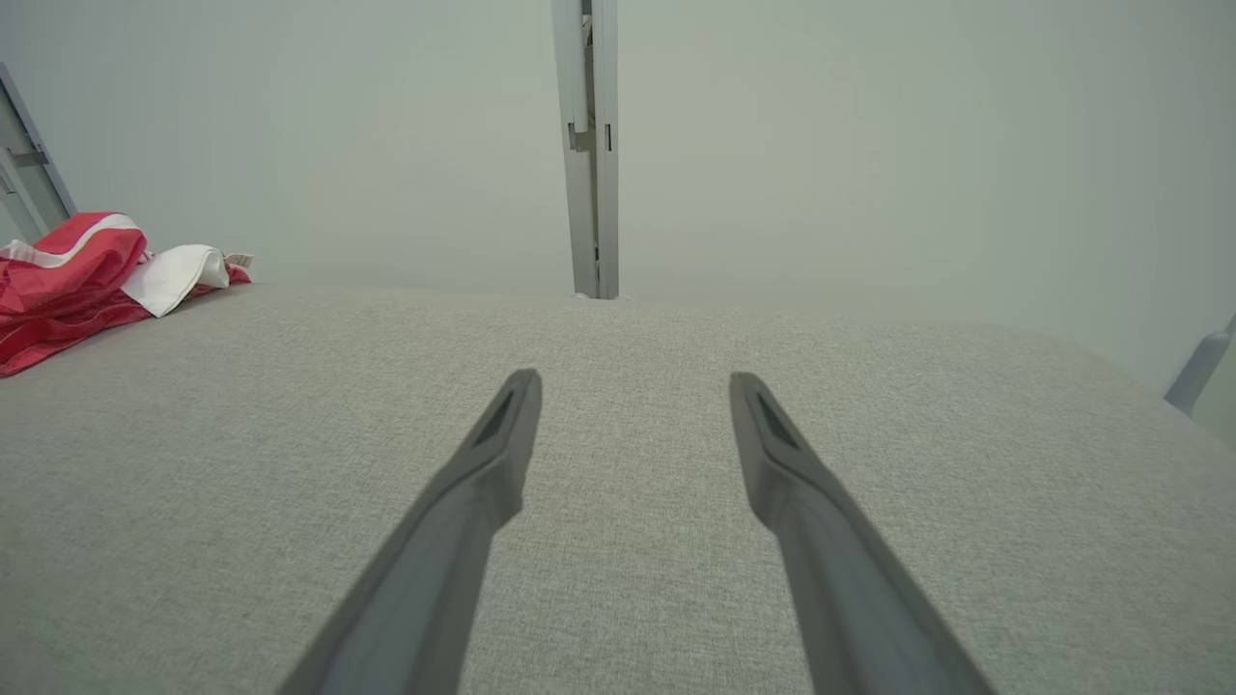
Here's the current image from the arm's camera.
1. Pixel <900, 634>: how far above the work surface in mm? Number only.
142
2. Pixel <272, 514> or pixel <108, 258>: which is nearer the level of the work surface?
pixel <272, 514>
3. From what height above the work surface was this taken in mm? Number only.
199
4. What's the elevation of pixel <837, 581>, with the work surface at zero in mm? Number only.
140
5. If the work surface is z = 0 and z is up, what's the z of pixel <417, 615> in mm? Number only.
141
